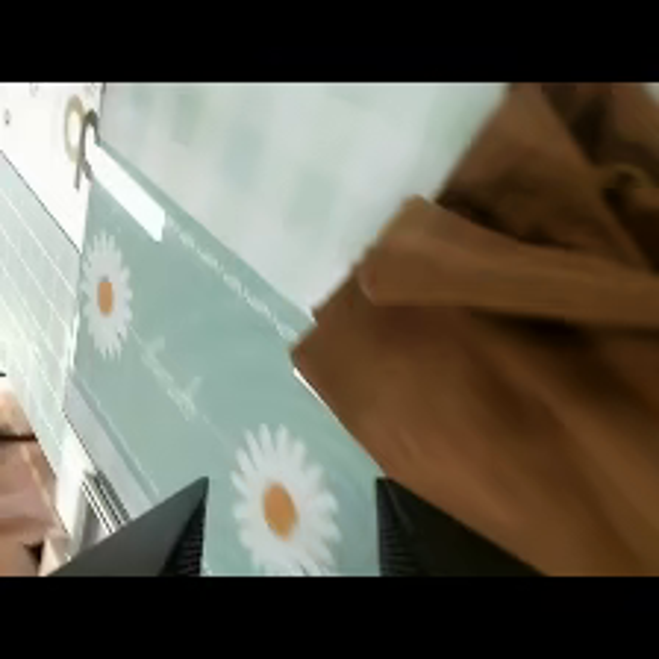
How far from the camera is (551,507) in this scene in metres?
0.271

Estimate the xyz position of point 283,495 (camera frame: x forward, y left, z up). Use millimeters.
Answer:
(445, 1, -86)

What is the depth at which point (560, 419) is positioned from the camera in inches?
10.45

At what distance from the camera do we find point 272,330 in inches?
16.91

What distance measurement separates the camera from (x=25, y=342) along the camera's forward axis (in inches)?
35.71

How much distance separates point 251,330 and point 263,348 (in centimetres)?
1.7

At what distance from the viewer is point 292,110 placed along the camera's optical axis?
386 mm

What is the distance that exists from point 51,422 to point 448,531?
77.7cm

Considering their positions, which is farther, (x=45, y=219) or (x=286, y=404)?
(x=45, y=219)

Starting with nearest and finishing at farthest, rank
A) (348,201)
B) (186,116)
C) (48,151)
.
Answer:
(348,201) → (186,116) → (48,151)

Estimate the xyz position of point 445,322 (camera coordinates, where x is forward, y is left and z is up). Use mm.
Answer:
(288, -68, 19)

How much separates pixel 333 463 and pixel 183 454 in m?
0.194

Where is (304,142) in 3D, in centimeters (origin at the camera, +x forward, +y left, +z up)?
(37.9, -1.0, 12.6)

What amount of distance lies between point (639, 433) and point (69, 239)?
614 mm

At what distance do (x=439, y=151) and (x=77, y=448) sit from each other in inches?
23.93

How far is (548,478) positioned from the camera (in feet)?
0.888

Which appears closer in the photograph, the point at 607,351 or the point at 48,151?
the point at 607,351

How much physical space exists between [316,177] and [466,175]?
0.106m

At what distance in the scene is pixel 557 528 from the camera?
27.0cm

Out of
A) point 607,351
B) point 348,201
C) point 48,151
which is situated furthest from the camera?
point 48,151

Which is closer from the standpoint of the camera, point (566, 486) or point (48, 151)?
point (566, 486)

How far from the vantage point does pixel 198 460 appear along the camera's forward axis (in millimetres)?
536

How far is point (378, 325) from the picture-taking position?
0.999 ft
